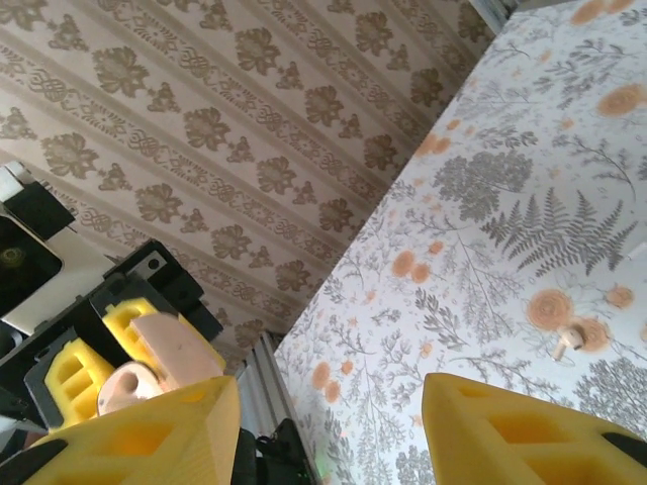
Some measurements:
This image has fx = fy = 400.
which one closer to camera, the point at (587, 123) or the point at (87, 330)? the point at (87, 330)
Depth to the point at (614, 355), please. about 0.309 m
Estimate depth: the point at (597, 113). about 0.425 m
